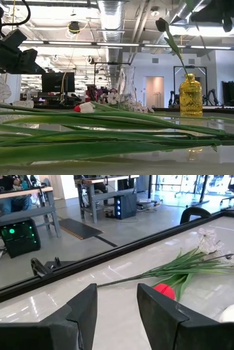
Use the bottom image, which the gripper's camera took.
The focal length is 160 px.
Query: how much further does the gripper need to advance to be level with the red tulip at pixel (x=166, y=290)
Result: 12.0 centimeters
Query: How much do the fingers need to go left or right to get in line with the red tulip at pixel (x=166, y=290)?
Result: right: 9.0 centimeters
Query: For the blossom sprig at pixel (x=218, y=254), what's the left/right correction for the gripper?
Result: right: 21.0 centimeters
